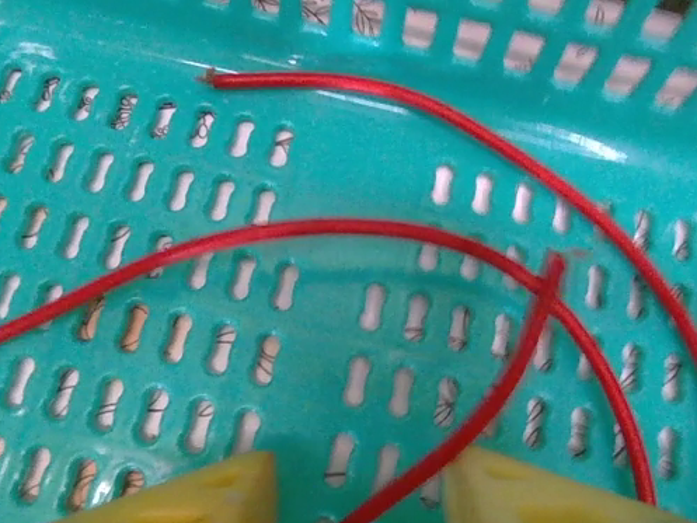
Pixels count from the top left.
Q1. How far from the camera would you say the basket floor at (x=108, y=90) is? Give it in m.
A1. About 0.120 m.

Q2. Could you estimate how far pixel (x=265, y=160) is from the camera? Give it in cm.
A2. Roughly 11.7 cm.

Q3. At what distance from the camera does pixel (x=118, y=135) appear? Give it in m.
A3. It's 0.117 m away.

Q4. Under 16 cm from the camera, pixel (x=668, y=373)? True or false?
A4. True.

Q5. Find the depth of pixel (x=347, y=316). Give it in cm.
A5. 10.9 cm or so.

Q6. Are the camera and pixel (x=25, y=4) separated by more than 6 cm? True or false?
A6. True.

